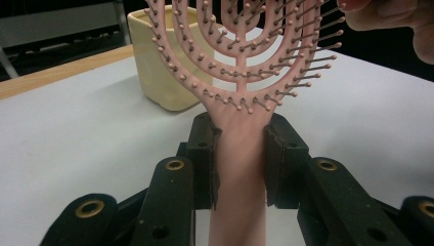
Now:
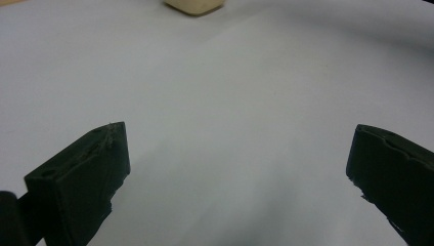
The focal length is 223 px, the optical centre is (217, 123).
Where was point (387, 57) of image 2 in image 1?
[392, 167]
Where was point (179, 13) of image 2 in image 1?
[161, 109]
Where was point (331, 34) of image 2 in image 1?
[325, 132]
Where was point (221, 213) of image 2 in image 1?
out of view
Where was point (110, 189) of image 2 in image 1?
on the gripper
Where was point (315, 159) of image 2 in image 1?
out of view
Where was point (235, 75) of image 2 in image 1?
hidden
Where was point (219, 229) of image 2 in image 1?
out of view
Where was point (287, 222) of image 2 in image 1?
out of view
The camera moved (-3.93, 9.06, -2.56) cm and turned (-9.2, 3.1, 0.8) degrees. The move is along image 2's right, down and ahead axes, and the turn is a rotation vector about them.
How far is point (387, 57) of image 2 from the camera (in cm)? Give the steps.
In image 1: (392, 167)
Lens distortion: small
Corrected for the turn = (392, 167) rotated by (9.2, -3.1, -0.8) degrees = (371, 127)
Parallax in y = 127 - 57 = 70 px
Pixels from centre = 127 - 123 = 4 px
Depth = (focal length * move down - pixels from centre * move ahead) / parallax = (223 * 9.06 - 4 * (-2.56)) / 70 = (2020.38 - (-10.24)) / 70 = 2030.62 / 70 = 29.0 cm
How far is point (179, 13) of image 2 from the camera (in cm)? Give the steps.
In image 1: (161, 109)
Lens distortion: small
Corrected for the turn = (161, 109) rotated by (9.2, -3.1, -0.8) degrees = (146, 73)
Parallax in y = 73 - 13 = 60 px
Pixels from centre = 73 - 123 = -50 px
Depth = (focal length * move down - pixels from centre * move ahead) / parallax = (223 * 9.06 - (-50) * (-2.56)) / 60 = (2020.38 - 128) / 60 = 1892.38 / 60 = 31.5 cm
